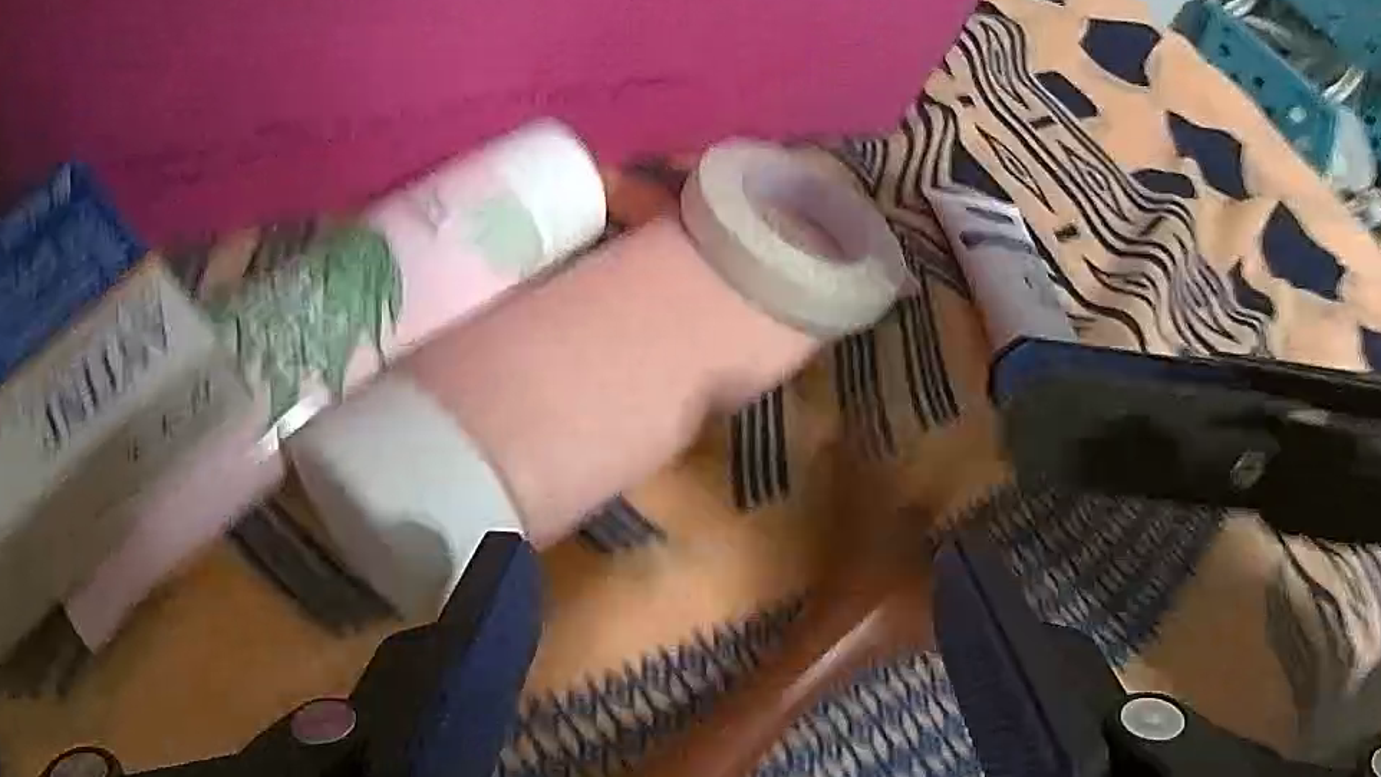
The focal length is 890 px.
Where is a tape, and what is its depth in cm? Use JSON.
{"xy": [773, 249], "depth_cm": 19.9}
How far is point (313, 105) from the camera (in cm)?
17.2
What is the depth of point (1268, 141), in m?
0.422
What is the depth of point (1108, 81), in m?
0.398
